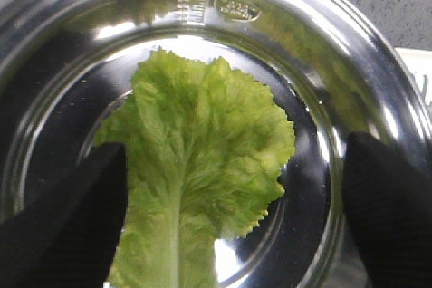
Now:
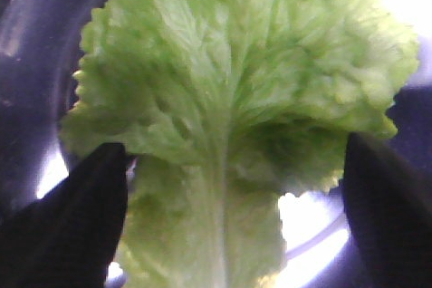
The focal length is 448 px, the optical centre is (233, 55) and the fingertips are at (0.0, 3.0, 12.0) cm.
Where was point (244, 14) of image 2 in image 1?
[193, 120]
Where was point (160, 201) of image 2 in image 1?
[139, 237]
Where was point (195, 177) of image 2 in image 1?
[161, 222]
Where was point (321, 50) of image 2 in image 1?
[238, 141]
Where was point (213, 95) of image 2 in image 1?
[172, 170]
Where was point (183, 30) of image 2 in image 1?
[155, 131]
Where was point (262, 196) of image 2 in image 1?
[203, 237]
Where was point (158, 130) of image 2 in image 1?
[139, 192]
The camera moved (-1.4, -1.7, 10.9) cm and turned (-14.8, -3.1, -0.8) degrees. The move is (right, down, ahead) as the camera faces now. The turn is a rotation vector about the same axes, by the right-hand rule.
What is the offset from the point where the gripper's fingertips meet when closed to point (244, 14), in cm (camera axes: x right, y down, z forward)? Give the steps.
In image 1: (193, 120)
Lens distortion: small
Without the rotation = (193, 120) rotated by (14.8, 3.1, 0.8) degrees = (217, 3)
Parallax in x = 217 - 244 = -27 px
Pixels from centre = 217 - 233 = -16 px
Depth = (focal length * move right - pixels from centre * move ahead) / parallax = (448 * (-1.4) - (-16) * 10.9) / (-27) = (-627.2 - (-174.4)) / (-27) = -452.8 / (-27) = 16.8 cm
Right of the camera = (x - centre x) * depth / focal length = (244 - 233) * 16.8 / 448 = 0.4 cm
Down from the camera = (y - centre y) * depth / focal length = (14 - 55) * 16.8 / 448 = -1.5 cm
From the fingertips = (right, down, depth) - fingertips = (0.4, -1.5, 16.8) - (0.0, 3.0, 12.0) = (0.4, -4.5, 4.8) cm
Between the fingers? no
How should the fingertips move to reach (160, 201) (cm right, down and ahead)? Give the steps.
In image 1: (139, 237)
Lens distortion: small
Without the rotation = (139, 237) rotated by (14.8, 3.1, 0.8) degrees = (168, 110)
Parallax in y = 110 - 201 = -91 px
Pixels from centre = 110 - 55 = 55 px
Depth = (focal length * move down - pixels from centre * move ahead) / parallax = (448 * (-1.7) - 55 * 10.9) / (-91) = (-761.6 - 599.5) / (-91) = -1361.1 / (-91) = 15.0 cm
Right of the camera = (x - centre x) * depth / focal length = (160 - 233) * 15.0 / 448 = -2.4 cm
Down from the camera = (y - centre y) * depth / focal length = (201 - 55) * 15.0 / 448 = 4.9 cm
From the fingertips = (right, down, depth) - fingertips = (-2.4, 4.9, 15.0) - (0.0, 3.0, 12.0) = (-2.4, 1.9, 3.0) cm
Between the fingers? no
